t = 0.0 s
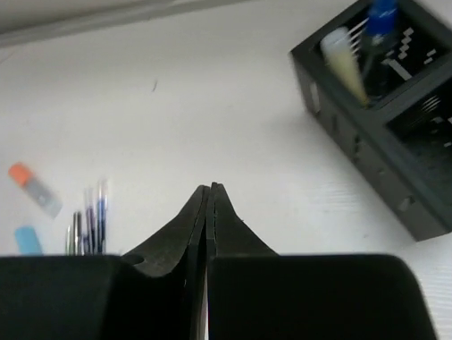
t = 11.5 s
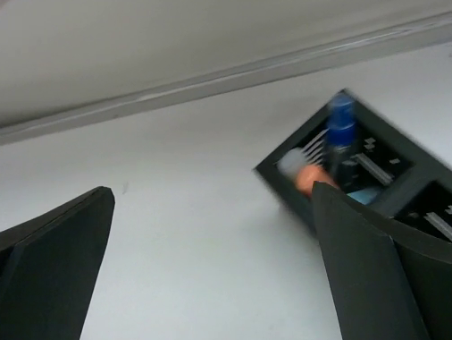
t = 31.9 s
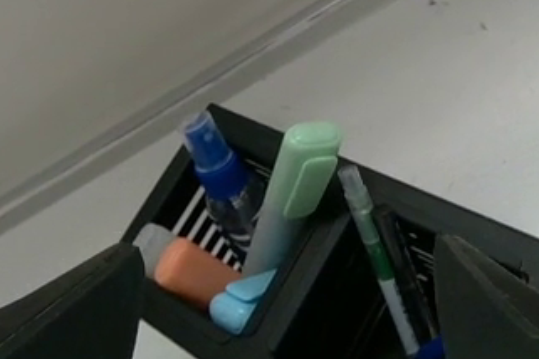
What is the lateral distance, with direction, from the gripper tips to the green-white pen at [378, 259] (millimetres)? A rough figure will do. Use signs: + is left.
-34
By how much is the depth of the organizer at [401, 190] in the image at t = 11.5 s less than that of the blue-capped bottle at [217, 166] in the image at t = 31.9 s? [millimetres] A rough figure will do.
55
